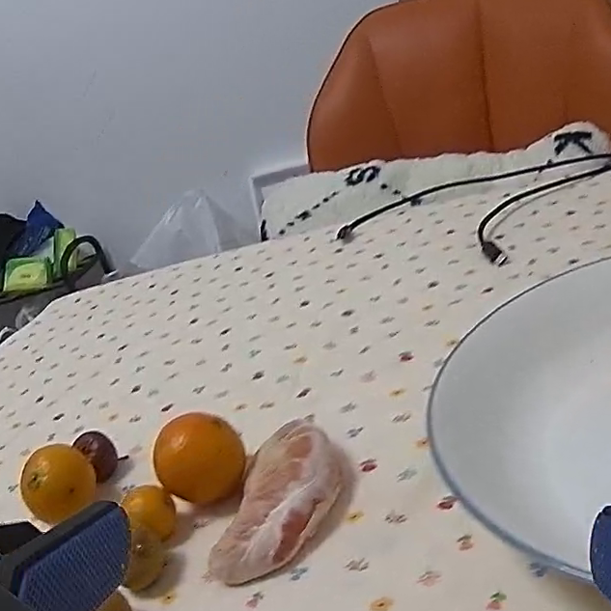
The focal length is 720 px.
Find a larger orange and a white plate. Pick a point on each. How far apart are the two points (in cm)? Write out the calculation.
Larger orange: at (200, 455), depth ≈ 29.9 cm
White plate: at (538, 437), depth ≈ 27.8 cm
Difference in the image plane ≈ 13.9 cm
Depth difference = 29.9 − 27.8 = 2.1 cm
Distance = √(difference in the image plane² + depth difference²) = √(13.9² + 2.1²) = 14.1 cm
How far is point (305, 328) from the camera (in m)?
0.449
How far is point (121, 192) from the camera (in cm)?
194.0
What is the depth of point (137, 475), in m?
0.352
